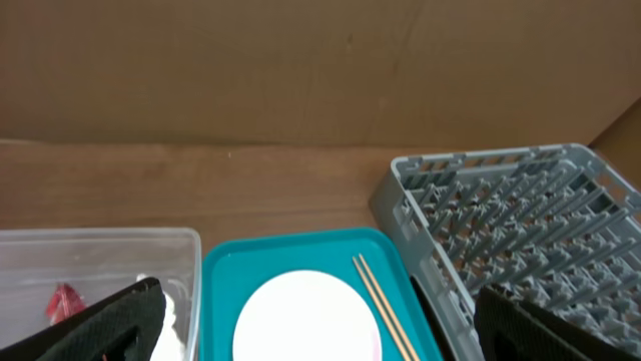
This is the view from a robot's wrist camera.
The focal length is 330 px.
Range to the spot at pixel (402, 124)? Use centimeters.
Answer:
approx. 67 cm
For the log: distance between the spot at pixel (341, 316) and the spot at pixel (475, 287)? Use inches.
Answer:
approx. 9 in
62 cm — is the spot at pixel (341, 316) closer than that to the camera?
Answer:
yep
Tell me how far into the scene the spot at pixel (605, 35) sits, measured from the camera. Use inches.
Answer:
approx. 23 in
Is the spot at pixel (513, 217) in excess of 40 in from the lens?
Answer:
nope
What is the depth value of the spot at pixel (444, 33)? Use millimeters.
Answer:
approx. 529 mm
